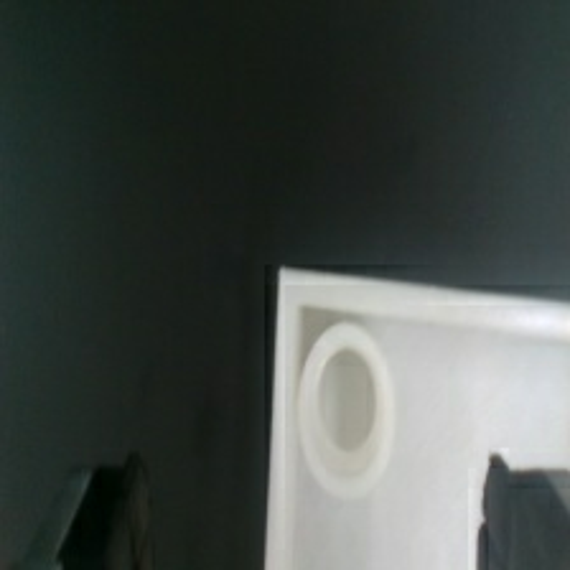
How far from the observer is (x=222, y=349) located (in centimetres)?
17.2

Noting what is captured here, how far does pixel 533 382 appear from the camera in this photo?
0.152m

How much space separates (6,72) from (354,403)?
0.184 m

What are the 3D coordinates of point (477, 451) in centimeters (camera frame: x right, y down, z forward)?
(7.2, 3.7, 15.4)

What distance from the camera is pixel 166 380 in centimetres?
17.6

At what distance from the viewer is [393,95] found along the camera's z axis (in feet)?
0.535

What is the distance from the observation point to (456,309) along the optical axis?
0.157m

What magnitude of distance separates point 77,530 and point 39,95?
0.161 m

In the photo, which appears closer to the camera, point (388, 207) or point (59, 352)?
point (388, 207)

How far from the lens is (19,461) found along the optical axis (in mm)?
186

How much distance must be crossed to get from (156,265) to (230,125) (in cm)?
4.8

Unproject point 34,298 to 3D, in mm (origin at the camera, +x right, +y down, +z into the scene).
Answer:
(-117, 5, 186)

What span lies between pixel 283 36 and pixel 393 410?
0.322 ft

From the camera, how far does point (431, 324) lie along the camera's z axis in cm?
15.8

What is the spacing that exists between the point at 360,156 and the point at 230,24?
0.214 feet

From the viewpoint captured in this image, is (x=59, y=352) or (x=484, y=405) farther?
(x=59, y=352)

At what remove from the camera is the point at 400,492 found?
158 mm

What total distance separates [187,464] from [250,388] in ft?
0.111

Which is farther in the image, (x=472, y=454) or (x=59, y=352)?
(x=59, y=352)

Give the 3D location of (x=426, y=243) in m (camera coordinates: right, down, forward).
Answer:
(0.054, -0.008, 0.160)

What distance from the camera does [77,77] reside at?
185 millimetres
